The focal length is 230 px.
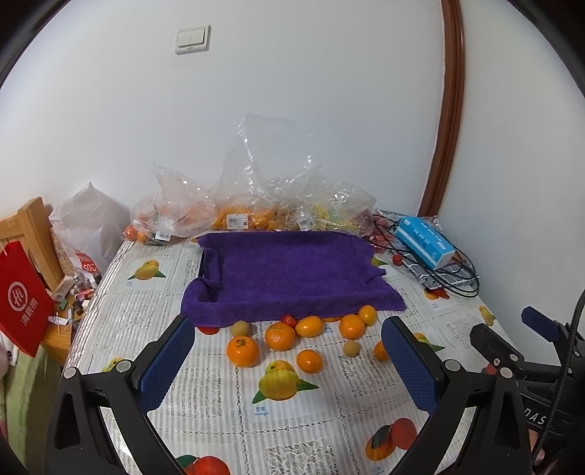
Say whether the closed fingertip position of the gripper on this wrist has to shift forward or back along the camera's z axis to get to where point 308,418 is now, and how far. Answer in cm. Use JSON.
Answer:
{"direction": "forward", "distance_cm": 8.9}

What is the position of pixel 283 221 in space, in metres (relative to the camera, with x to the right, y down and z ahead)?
(-0.013, -0.077, 0.527)

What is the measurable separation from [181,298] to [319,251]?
0.311 meters

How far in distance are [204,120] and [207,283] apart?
1.392ft

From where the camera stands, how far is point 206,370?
0.862 feet

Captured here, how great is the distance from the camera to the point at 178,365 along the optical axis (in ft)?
0.275

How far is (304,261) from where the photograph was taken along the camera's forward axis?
0.473 meters

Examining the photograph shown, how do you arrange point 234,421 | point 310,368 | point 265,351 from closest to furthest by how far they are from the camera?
point 234,421 → point 310,368 → point 265,351

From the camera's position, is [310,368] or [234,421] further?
[310,368]

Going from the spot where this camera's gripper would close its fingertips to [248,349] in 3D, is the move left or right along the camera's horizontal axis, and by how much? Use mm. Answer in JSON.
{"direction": "left", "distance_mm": 52}

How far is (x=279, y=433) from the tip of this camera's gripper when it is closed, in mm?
190

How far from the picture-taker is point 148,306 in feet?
1.088

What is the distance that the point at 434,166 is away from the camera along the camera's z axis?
0.626m

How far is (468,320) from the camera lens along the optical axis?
13.94 inches

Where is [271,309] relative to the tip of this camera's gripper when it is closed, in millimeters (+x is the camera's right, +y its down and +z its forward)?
(-26, 50, 203)

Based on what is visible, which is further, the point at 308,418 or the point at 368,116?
the point at 368,116

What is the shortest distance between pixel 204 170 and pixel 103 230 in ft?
1.111

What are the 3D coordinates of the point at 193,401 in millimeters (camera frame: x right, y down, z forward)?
(-119, 185, 218)

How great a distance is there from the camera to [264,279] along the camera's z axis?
1.366 ft

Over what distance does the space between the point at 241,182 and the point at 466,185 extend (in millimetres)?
676

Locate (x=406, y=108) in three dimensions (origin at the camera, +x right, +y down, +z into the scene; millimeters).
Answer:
(365, -452, 519)

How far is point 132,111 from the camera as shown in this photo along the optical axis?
40.9 cm

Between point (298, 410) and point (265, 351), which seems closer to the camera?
point (298, 410)

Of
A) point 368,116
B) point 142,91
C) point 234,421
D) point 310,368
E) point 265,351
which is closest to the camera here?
point 234,421

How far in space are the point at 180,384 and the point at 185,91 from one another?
0.630 m

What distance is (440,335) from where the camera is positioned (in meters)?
0.330

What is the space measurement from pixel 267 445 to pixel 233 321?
19.2 cm
